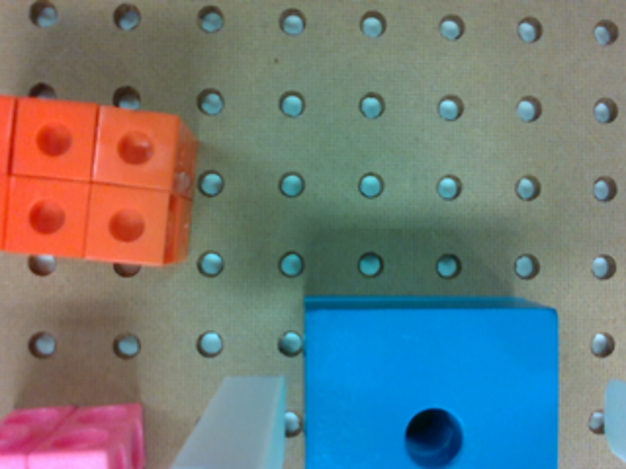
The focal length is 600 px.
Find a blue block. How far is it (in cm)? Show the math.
Location: (421, 382)
Opposite edges: (306, 383), (556, 383)
Apparent size = 556 − 306 = 250 px
Actual size ≈ 6.8 cm
Depth = focal length × actual size ÷ apparent size = 600 × 6.8 ÷ 250 = 16.3 cm
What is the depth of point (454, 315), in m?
0.16
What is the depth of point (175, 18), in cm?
18.7
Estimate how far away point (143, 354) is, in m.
0.19
